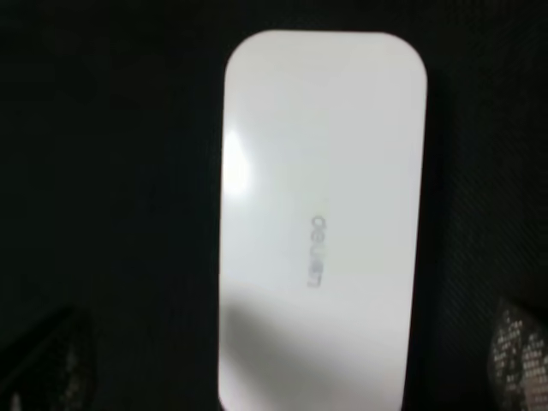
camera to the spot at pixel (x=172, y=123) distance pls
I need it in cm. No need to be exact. 19 cm.
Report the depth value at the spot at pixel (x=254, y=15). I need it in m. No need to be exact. 0.19 m.
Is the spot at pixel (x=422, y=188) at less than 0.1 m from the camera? No.
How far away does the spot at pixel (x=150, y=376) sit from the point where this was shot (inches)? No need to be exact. 8 in.
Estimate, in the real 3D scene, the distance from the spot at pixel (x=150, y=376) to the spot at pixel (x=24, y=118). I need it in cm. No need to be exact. 11 cm.
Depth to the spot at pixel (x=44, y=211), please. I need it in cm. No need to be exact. 20 cm.
